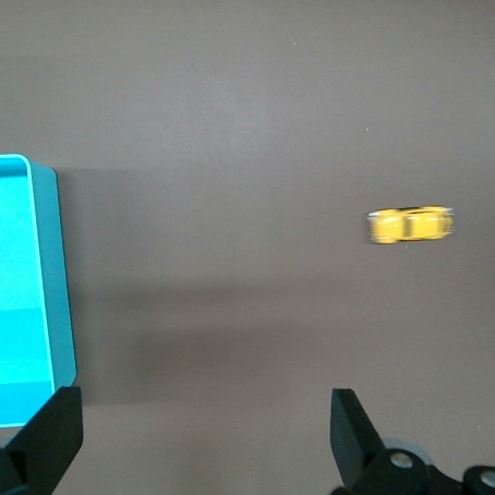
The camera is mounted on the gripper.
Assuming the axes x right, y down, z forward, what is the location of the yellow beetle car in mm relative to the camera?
(267, -21, 588)
